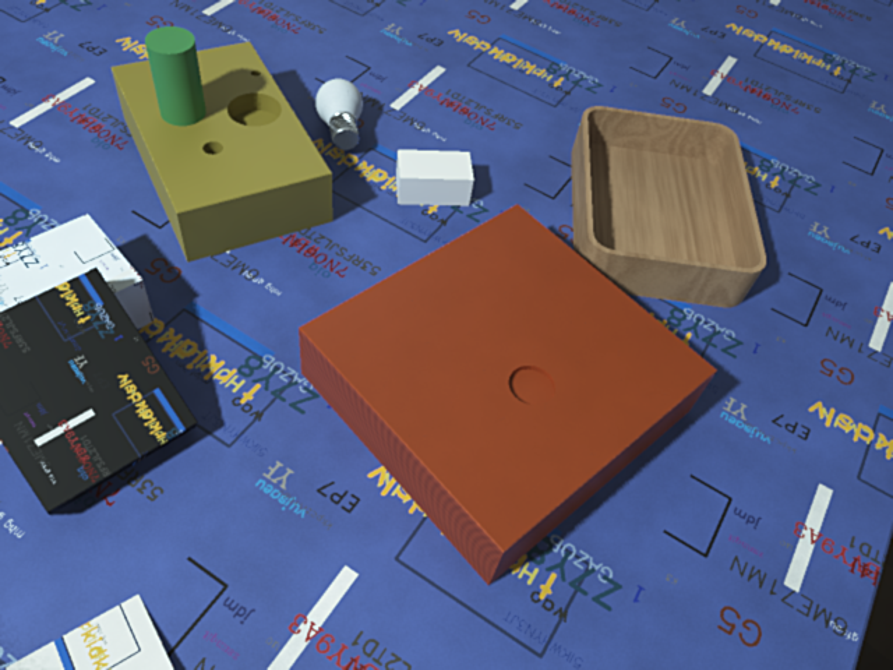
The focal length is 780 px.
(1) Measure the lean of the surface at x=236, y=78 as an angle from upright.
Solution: about 90 deg
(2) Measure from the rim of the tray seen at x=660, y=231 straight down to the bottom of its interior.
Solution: about 2.7 centimeters
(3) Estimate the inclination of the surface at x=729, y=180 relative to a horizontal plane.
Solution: about 90 deg
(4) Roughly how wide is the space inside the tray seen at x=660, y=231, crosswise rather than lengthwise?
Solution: about 9.4 centimeters
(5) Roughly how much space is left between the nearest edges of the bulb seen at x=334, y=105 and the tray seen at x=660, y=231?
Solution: about 13.6 centimeters
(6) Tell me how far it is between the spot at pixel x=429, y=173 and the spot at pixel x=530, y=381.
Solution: about 15.9 centimeters
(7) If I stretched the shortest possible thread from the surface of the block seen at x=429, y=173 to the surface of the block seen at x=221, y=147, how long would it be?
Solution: about 4.2 centimeters
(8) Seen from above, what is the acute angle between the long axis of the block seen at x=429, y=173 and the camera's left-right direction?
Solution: about 5 deg
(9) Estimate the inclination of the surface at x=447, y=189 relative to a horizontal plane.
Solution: about 90 deg
